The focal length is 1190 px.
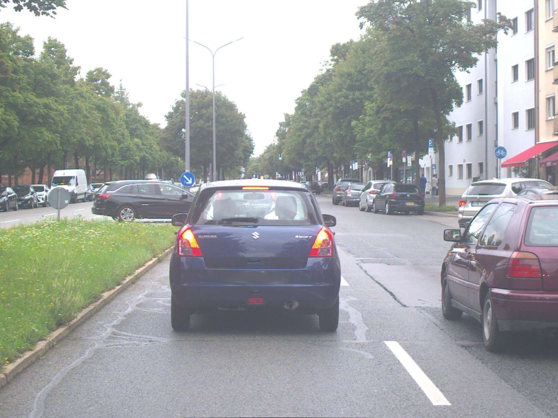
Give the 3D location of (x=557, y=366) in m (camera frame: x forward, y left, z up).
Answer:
(9.85, -2.29, -1.29)

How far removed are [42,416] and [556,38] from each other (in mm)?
62233

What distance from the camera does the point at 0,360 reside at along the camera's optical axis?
28.5ft

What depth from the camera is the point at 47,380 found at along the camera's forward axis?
8987mm

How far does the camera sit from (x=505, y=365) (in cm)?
1001

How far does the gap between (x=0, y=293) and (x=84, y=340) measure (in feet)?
8.25

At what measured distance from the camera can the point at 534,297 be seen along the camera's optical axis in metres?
9.44

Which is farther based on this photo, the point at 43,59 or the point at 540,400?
the point at 43,59

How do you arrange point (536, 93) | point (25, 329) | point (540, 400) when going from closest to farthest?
point (540, 400) → point (25, 329) → point (536, 93)

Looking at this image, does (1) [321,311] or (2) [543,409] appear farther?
(1) [321,311]

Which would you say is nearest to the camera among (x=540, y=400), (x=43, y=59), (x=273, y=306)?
(x=540, y=400)

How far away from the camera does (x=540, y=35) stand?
69.9m

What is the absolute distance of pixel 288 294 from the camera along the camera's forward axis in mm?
11176

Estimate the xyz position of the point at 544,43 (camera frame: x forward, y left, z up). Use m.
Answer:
(69.10, -15.36, 9.54)

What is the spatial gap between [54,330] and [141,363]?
45.3 inches

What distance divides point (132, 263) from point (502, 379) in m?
8.84

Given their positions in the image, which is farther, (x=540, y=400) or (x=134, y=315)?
(x=134, y=315)

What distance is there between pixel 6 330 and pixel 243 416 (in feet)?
10.1

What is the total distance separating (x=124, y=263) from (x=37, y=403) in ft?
30.4

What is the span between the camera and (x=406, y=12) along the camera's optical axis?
53.4m

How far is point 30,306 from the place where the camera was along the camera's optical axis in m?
11.8

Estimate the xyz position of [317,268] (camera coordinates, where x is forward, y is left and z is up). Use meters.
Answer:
(11.25, -0.36, -0.56)

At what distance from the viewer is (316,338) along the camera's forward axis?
11434 mm
